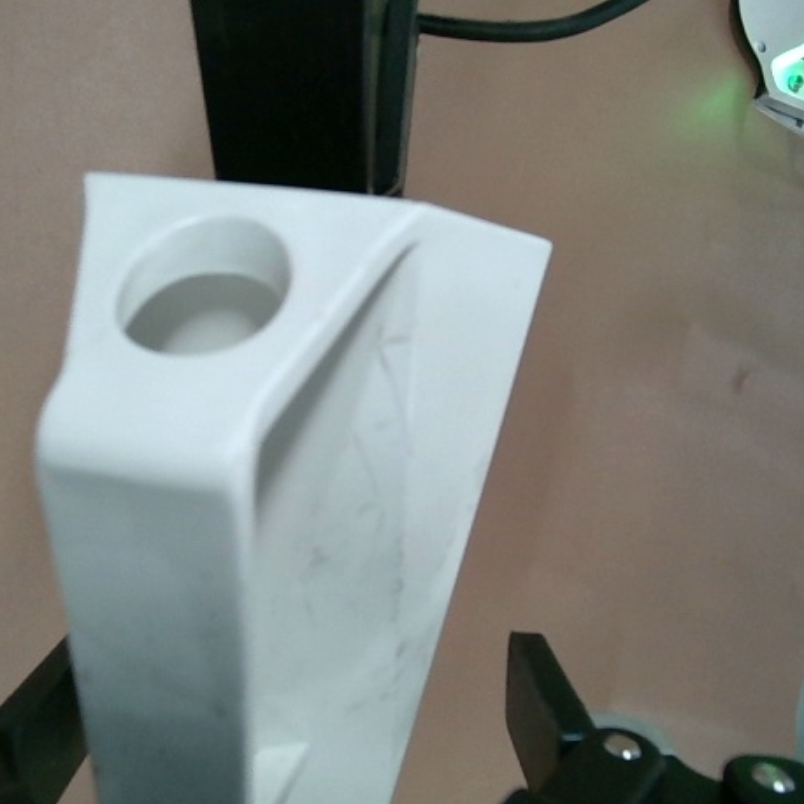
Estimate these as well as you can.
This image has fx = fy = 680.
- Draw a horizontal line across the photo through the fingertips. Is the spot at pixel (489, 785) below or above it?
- below
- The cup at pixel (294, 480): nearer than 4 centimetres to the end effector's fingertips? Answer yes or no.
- no
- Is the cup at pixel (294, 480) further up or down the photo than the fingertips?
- up
